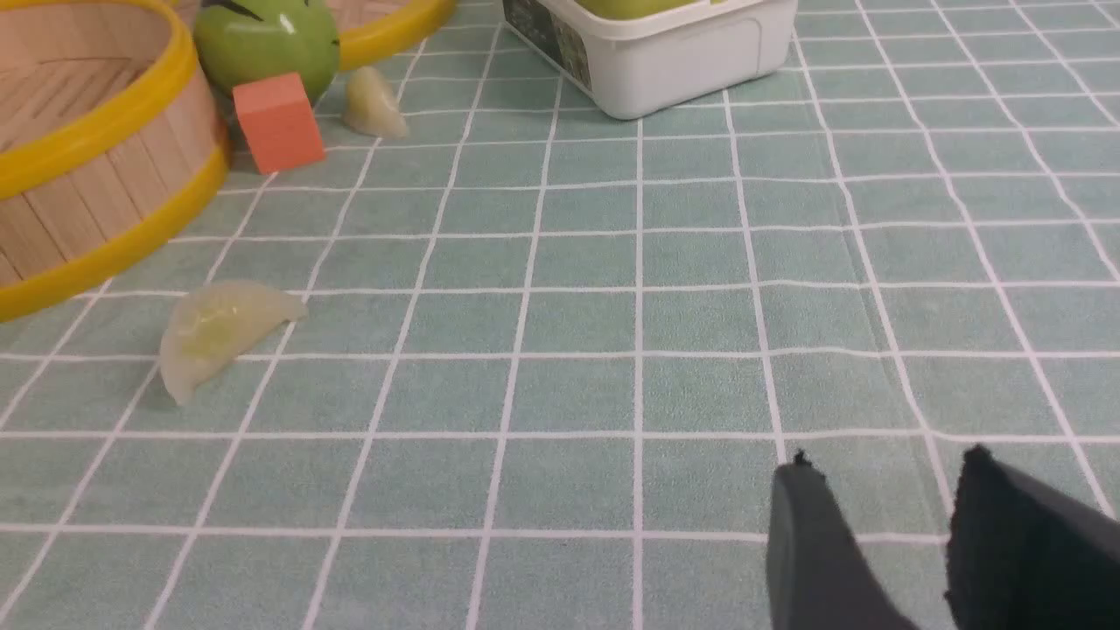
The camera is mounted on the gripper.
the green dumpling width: 3 centimetres.
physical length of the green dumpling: 5 centimetres.
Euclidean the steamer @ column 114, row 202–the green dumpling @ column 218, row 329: 10 centimetres.
